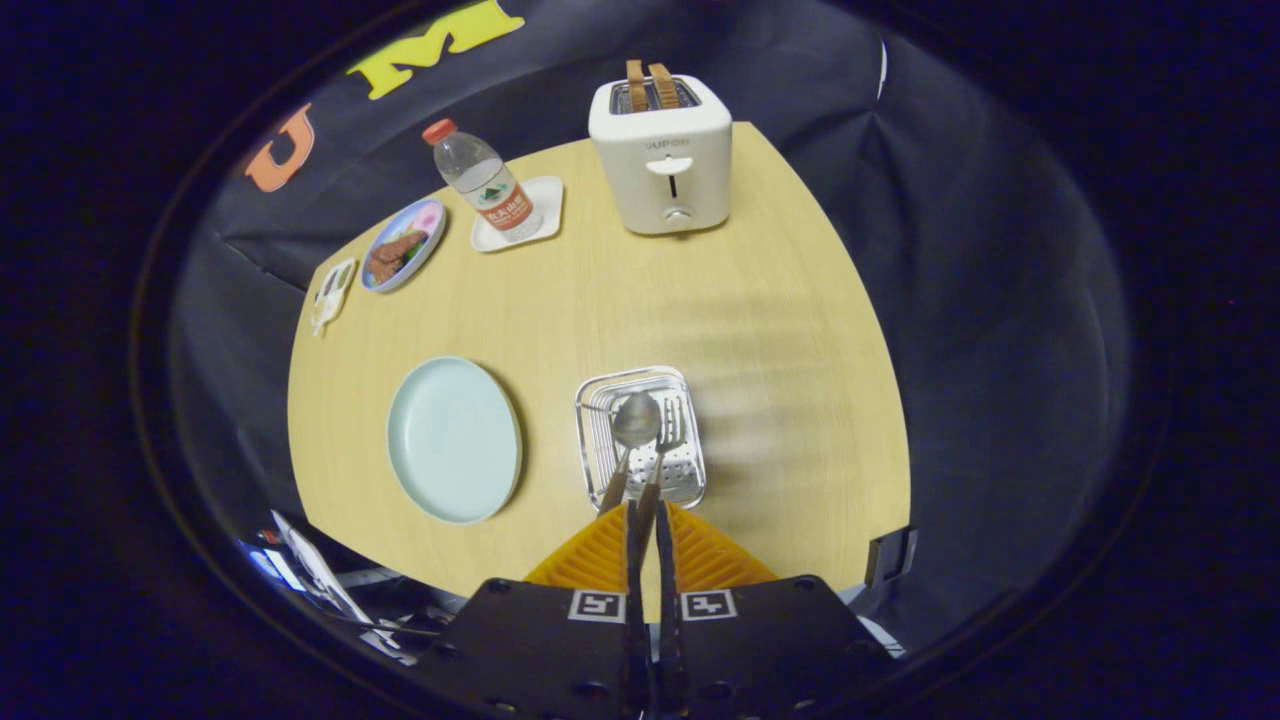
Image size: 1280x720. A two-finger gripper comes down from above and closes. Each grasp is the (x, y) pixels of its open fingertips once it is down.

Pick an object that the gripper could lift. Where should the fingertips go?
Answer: [[472, 434], [536, 449]]

